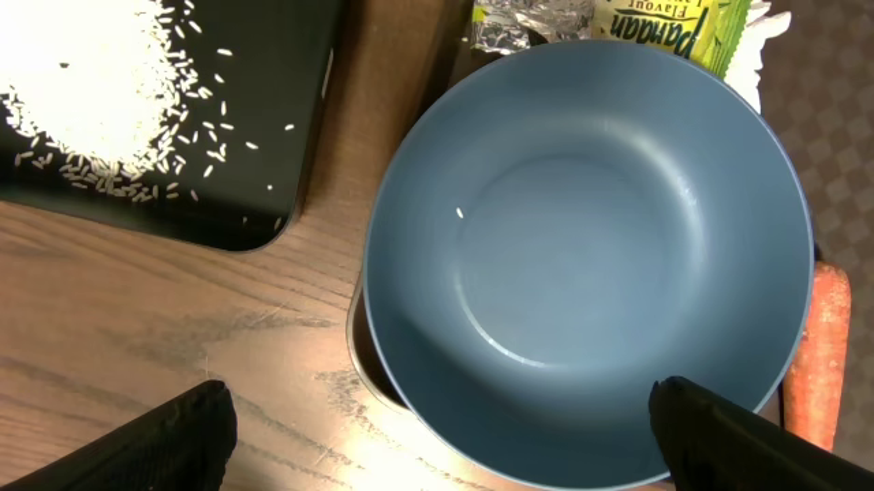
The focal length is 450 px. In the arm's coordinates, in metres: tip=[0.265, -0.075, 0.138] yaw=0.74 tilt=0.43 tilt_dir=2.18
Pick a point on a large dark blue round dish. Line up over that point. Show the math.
Large dark blue round dish: pixel (590, 253)
Where the gripper would land: (422, 303)
Gap right in the picture ~ 0.092 m
Gap up in the picture ~ 0.026 m
Picture right, in the arm's axes = (cos(yaw), sin(yaw)) = (cos(0.74), sin(0.74)) = (0.738, 0.674)
Picture up, in the arm's axes = (-sin(yaw), cos(yaw)) = (-0.674, 0.738)
Move = gap right * picture right + gap up * picture up = 0.092 * (0.738, 0.674) + 0.026 * (-0.674, 0.738) = (0.050, 0.081) m
New position = tip + move = (0.265, -0.075) + (0.050, 0.081) = (0.315, 0.006) m
Distance to move = sqrt(0.050**2 + 0.081**2) = 0.095 m
Already lined up (within 0.02 m)? 0.095 >= 0.02, so no
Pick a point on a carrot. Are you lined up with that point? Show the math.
Carrot: pixel (814, 377)
Where the gripper would land: (422, 303)
Gap right in the picture ~ 0.206 m
Gap up in the picture ~ -0.037 m
Picture right, in the arm's axes = (cos(yaw), sin(yaw)) = (cos(0.74), sin(0.74)) = (0.738, 0.674)
Picture up, in the arm's axes = (-sin(yaw), cos(yaw)) = (-0.674, 0.738)
Move = gap right * picture right + gap up * picture up = 0.206 * (0.738, 0.674) + (-0.037) * (-0.674, 0.738) = (0.177, 0.112) m
New position = tip + move = (0.265, -0.075) + (0.177, 0.112) = (0.442, 0.037) m
Distance to move = sqrt(0.177**2 + 0.112**2) = 0.209 m
Lined up (within 0.02 m)? 0.209 >= 0.02, so no
